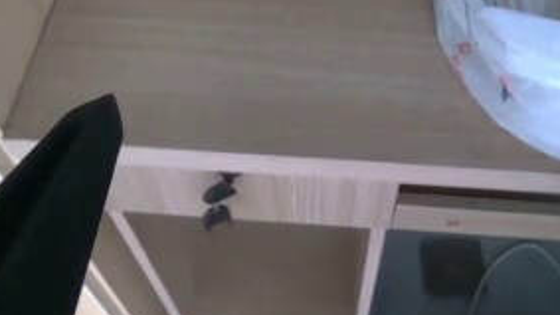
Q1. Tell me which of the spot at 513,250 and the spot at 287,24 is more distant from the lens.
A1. The spot at 513,250

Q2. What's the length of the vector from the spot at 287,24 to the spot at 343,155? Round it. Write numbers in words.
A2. Fifteen centimetres

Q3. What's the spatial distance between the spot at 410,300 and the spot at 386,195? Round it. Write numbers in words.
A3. Sixty-six centimetres

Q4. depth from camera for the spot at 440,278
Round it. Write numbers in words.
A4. One hundred twenty-one centimetres

